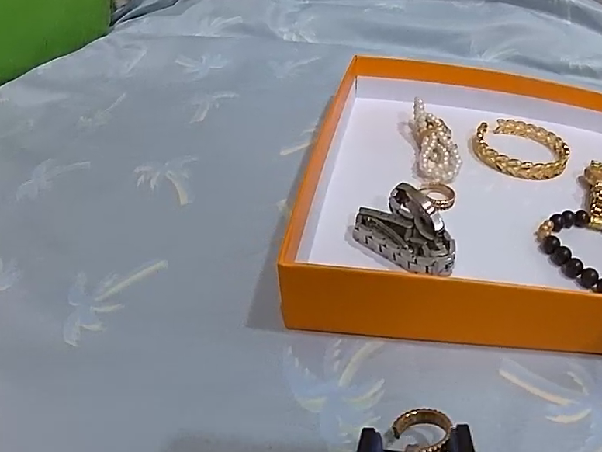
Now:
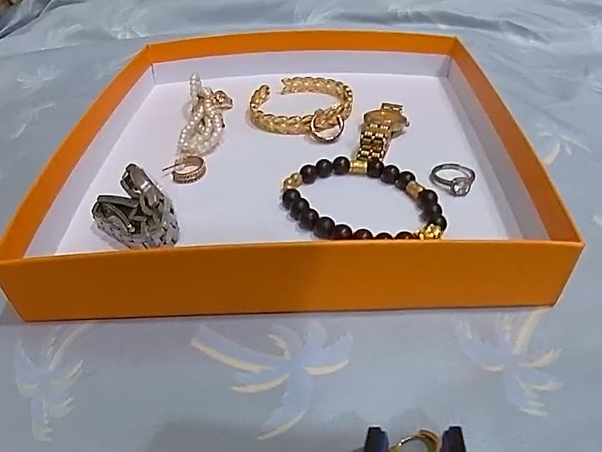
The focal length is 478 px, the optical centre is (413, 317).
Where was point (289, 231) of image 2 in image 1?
[555, 275]
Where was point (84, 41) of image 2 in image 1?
[246, 35]
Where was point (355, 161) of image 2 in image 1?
[593, 217]
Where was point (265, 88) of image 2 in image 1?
[484, 126]
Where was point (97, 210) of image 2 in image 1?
[363, 223]
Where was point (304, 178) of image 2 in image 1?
[554, 225]
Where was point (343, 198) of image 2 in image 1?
[588, 250]
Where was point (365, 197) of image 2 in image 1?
out of view
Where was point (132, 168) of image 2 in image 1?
[405, 187]
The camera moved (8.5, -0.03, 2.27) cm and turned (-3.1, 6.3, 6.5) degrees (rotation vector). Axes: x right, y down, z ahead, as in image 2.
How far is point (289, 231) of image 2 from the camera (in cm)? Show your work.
Same point in image 1: (555, 275)
Lens distortion: small
Corrected for the turn = (555, 275) rotated by (3.1, -6.3, -6.5) degrees = (493, 238)
Parallax in x = 493 - 289 = 204 px
Pixels from centre = 493 - 413 = 80 px
Depth = (focal length * move right - pixels from centre * move ahead) / parallax = (478 * 8.5 - 80 * 2.27) / 204 = (4063 - 181.6) / 204 = 3881.4 / 204 = 19.0 cm
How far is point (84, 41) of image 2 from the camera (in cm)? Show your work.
Same point in image 1: (246, 35)
Lens distortion: too large to triangulate
Estimated depth: about 31.1 cm
